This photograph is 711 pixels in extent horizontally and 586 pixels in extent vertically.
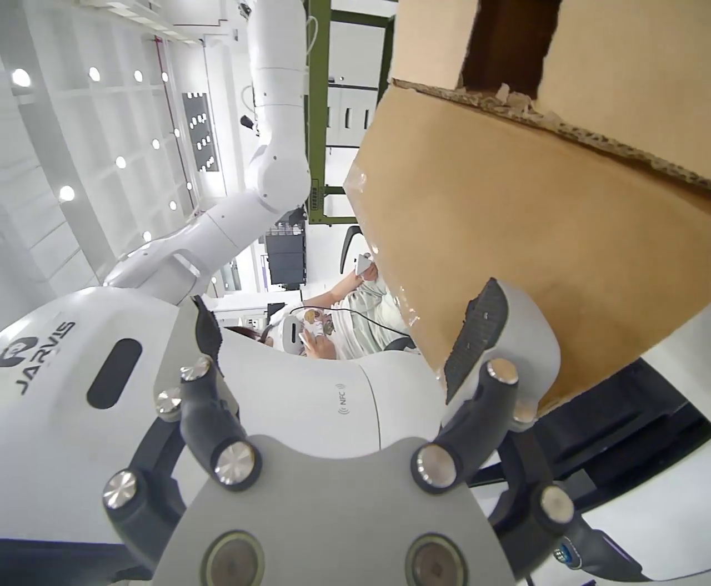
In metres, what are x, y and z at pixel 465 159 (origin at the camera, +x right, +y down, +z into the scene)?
(0.075, -0.078, 0.161)

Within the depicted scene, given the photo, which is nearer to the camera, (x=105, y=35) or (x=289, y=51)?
(x=289, y=51)

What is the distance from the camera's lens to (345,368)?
0.343 m

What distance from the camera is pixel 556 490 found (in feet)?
0.194

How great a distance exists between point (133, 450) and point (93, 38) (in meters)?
7.283

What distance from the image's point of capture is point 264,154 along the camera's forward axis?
1.399ft

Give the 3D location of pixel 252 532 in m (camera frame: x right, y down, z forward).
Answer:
(-0.018, 0.048, 0.047)

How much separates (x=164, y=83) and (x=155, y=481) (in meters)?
8.667

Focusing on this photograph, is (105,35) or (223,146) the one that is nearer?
(105,35)

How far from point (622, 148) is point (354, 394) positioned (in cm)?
30.2

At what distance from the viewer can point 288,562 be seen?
0.044 m

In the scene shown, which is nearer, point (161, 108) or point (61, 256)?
point (61, 256)

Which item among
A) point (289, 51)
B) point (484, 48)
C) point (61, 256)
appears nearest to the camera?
point (484, 48)

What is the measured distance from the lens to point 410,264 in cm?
20.5

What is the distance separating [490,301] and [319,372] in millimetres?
272

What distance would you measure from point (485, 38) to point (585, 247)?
5.65 inches

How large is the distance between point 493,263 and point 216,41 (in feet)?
26.039

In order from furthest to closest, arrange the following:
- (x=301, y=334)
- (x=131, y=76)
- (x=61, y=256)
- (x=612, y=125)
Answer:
1. (x=131, y=76)
2. (x=61, y=256)
3. (x=301, y=334)
4. (x=612, y=125)

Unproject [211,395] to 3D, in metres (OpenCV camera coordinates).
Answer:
(-0.038, 0.032, 0.073)

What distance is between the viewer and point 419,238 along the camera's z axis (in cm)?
19.9

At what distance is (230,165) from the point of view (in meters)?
6.730

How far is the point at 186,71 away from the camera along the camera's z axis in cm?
573.7

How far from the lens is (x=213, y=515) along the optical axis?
0.049 m
